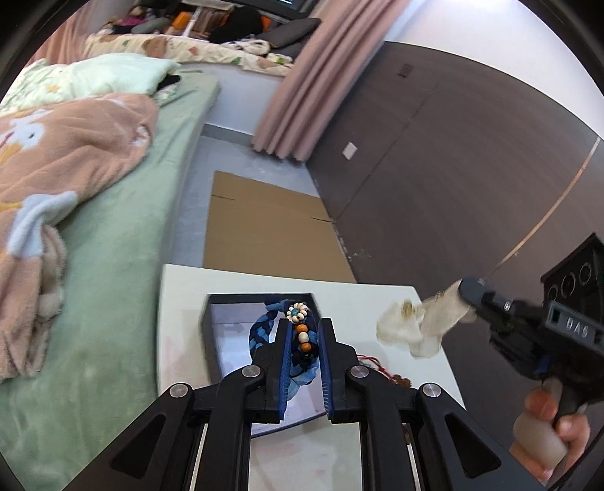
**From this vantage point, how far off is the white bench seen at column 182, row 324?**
20.0 centimetres

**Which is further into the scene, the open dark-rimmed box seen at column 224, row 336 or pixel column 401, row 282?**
pixel column 401, row 282

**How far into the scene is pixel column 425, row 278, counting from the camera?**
77.4 centimetres

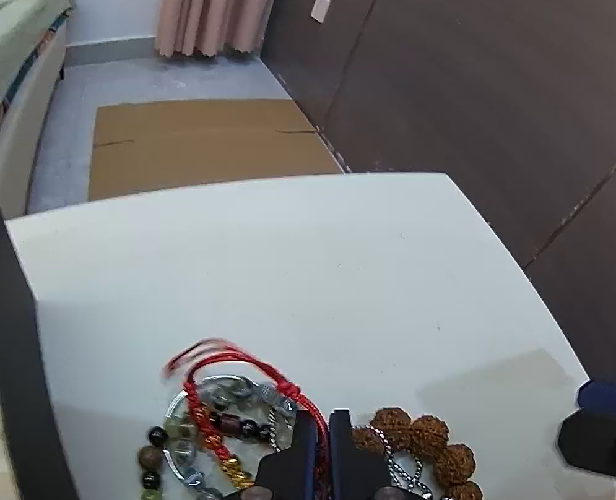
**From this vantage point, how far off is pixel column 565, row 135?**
49.2 centimetres

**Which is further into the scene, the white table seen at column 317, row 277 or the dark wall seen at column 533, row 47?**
the dark wall

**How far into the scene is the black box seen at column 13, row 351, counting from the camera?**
8.7 centimetres

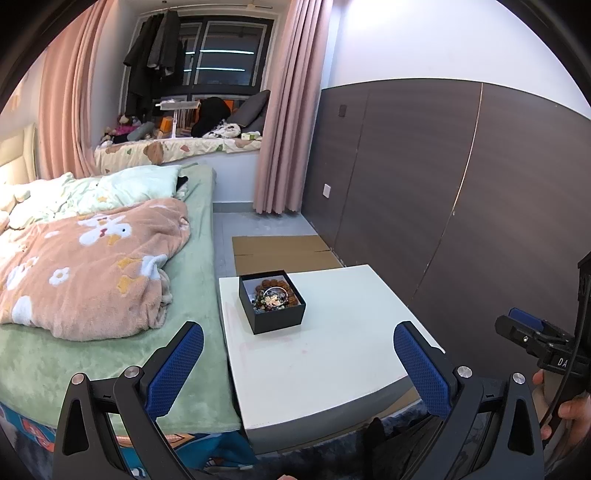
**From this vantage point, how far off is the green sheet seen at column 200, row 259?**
59.1 centimetres

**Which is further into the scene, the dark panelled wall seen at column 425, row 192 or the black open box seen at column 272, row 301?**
the dark panelled wall

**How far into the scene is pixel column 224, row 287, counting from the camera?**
50.8 centimetres

